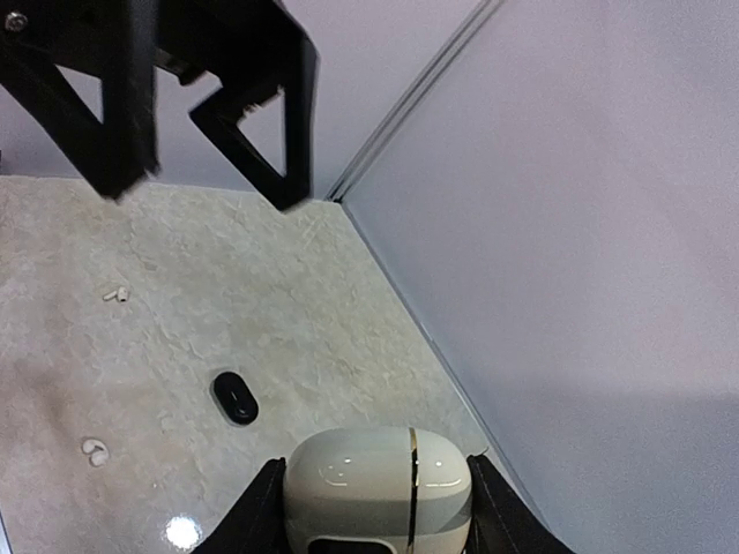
1. How far is the spot at pixel column 166, row 423 from me, looking through this camera in mm? Roughly is fine. Tell me briefly.
Looks like 362 mm.
2. Determine the distance from the spot at pixel column 333, row 244 to the spot at pixel column 90, row 215. Measure in mm. Roughly is fine. Tell me briefly.
Approximately 452 mm.
3. Which is closer to the camera if you compare the spot at pixel column 141, row 54 and the spot at pixel column 415, row 242? Answer in a sentence.
The spot at pixel column 141, row 54 is the nearer one.
4. Depth of the spot at pixel column 333, row 244 from the viewer in mm? Roughly is fine. Answer in a sentence.
The spot at pixel column 333, row 244 sits about 772 mm away.
5. How far into the scene is the spot at pixel column 356, row 277, counting from the camera in mm? Roughly is fine. Tell me briefly.
About 746 mm.
6. How far from the camera would you say the spot at pixel column 308, row 156 is in mm? Roughly is fine. Answer in a sentence.
It's about 153 mm away.
